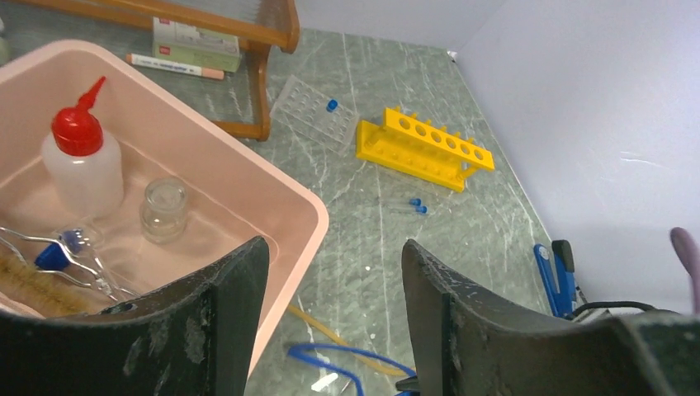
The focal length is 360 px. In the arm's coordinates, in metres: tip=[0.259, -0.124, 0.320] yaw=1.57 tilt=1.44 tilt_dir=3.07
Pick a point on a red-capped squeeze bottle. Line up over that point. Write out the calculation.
Red-capped squeeze bottle: pixel (81, 153)
Where the gripper would land: (209, 342)
Offset right in the image ≈ -0.150 m
Offset up in the image ≈ 0.123 m
Image right, in the arm's axes = (cos(yaw), sin(yaw)) = (cos(1.57), sin(1.57)) = (0.001, 1.000)
Image up, in the arm's axes = (-sin(yaw), cos(yaw)) = (-1.000, 0.001)
Move = offset right × image right + offset up × image up = -0.150 × (0.001, 1.000) + 0.123 × (-1.000, 0.001) = (-0.123, -0.150) m
Target = tip + move = (0.259, -0.124) + (-0.123, -0.150) = (0.136, -0.274) m
Distance to move = √((-0.123)² + (-0.150)²) = 0.194 m
Lined up to begin with (within 0.02 m)? 0.194 ≥ 0.02, so no
